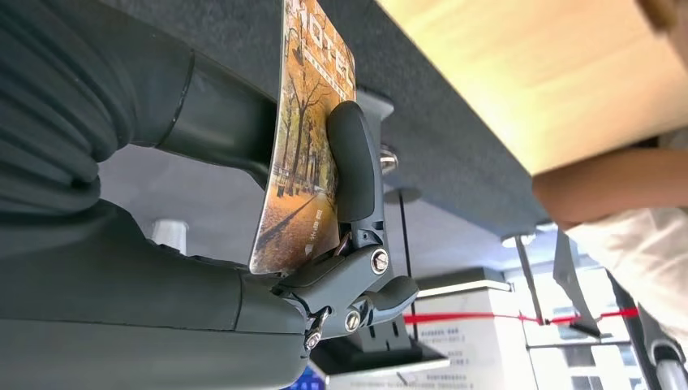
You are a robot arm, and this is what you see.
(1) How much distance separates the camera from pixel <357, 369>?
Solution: 874 mm
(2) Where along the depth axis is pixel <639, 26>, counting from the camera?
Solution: 255 mm
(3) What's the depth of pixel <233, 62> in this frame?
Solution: 1179 mm
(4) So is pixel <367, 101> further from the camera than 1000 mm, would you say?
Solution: yes
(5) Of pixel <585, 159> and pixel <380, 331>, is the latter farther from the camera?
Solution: yes
